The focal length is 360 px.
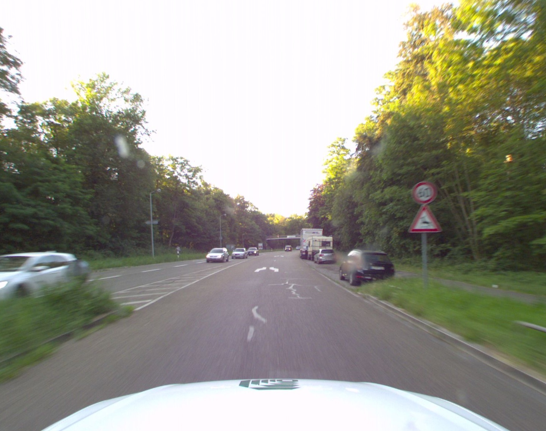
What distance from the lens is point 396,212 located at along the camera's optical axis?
25.4m

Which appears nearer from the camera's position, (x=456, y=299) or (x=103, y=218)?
(x=456, y=299)

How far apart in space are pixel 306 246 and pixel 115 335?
131ft

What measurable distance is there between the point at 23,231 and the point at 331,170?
39.0m

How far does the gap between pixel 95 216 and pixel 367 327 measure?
3801 centimetres

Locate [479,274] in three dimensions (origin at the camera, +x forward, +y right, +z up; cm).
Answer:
(1570, 892, -255)

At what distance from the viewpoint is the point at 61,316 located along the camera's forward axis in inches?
255

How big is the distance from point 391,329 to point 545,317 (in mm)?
2401

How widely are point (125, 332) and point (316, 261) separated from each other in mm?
31103

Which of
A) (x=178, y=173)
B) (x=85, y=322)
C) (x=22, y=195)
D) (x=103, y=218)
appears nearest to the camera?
(x=85, y=322)

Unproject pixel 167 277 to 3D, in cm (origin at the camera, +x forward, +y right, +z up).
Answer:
(1858, -556, -325)

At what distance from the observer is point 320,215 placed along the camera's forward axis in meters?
56.4

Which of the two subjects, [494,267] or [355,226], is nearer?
[494,267]

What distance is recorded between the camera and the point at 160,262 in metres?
35.1

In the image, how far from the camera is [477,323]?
547 centimetres

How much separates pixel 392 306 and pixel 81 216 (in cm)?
3093

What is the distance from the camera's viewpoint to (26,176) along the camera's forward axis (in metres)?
27.5

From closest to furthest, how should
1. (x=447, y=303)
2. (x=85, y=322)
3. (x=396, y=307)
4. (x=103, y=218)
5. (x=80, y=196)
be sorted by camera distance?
(x=85, y=322)
(x=447, y=303)
(x=396, y=307)
(x=80, y=196)
(x=103, y=218)

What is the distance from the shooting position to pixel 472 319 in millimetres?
6238

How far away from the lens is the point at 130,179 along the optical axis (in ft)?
126

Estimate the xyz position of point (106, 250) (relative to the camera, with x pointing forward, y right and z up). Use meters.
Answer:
(38.16, -18.00, -3.79)

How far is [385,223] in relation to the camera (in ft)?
97.8

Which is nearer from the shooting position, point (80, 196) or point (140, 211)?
point (80, 196)
